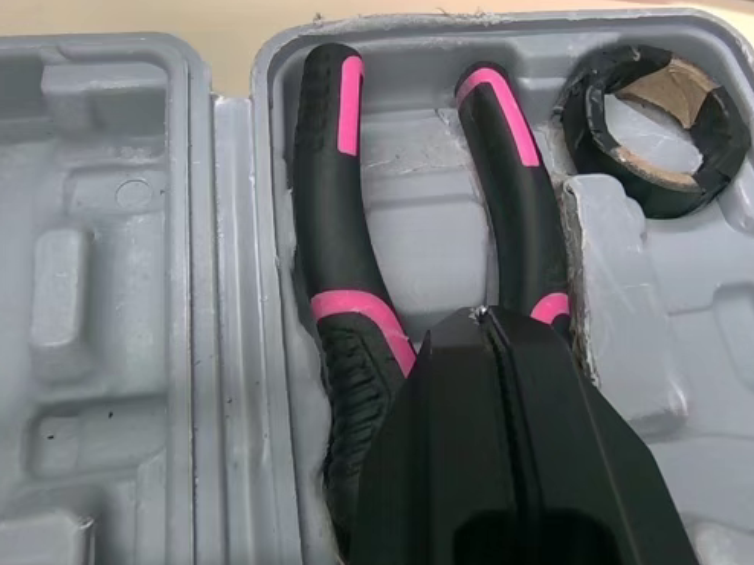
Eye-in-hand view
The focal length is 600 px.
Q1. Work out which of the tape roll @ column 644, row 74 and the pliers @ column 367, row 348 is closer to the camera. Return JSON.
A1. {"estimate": "pliers"}

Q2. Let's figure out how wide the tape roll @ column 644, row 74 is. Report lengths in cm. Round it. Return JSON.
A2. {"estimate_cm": 4}

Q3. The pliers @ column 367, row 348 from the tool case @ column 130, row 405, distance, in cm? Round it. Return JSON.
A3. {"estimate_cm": 5}

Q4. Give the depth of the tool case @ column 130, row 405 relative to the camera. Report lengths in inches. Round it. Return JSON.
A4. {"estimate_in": 4}

